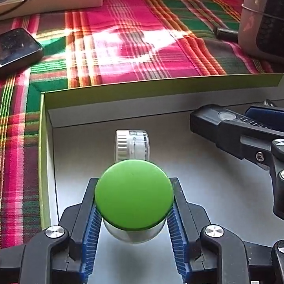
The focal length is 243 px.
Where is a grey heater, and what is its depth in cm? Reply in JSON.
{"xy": [283, 8], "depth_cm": 20.8}
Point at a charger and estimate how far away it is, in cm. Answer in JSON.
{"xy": [23, 3], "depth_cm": 28.6}
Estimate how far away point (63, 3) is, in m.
0.305
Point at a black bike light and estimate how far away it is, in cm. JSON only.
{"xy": [214, 120], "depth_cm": 15.2}
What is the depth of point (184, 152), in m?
0.168
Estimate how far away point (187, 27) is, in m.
0.302
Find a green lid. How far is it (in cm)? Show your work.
Position in the image: (133, 196)
Opposite edges: (102, 173), (165, 217)
Size in pixels = sqrt((165 - 102)^2 + (217 - 173)^2) = 77 px
Physical size ≈ 3.3 cm
Depth = focal length * physical size / size in pixels = 243 * 3.3 / 77 = 10.4 cm
